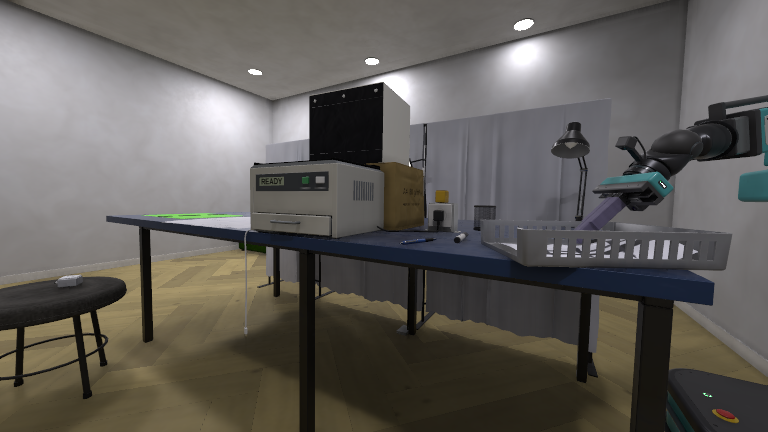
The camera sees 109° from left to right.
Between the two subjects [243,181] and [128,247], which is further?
[243,181]

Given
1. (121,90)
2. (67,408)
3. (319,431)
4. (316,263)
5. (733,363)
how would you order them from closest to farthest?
(319,431), (67,408), (733,363), (316,263), (121,90)

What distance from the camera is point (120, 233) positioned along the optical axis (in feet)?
11.170

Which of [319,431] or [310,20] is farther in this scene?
[310,20]

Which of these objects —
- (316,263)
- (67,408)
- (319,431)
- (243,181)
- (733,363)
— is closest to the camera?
(319,431)

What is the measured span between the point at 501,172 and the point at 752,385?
121.9 cm

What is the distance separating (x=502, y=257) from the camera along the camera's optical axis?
1.834ft

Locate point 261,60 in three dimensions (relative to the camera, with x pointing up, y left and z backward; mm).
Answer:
(2070, 1631, -3703)

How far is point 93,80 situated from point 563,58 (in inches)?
203.94

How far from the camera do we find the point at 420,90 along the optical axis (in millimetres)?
3725

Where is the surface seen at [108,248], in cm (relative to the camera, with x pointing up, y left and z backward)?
(-38.7, 328.5, -331.6)

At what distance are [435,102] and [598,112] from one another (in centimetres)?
243.7

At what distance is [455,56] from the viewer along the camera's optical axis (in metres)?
3.476

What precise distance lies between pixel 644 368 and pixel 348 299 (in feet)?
6.891

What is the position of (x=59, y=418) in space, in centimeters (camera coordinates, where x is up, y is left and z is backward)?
(-78.3, 125.5, -107.6)

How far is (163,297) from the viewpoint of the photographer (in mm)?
2393

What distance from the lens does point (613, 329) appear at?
1.914m

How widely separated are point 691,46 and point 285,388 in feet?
12.880

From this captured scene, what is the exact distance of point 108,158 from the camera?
3.284 meters

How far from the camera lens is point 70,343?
1.624 metres

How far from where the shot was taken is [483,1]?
2.552 metres

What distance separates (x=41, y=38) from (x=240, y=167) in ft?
7.764

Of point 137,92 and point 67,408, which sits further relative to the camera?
point 137,92
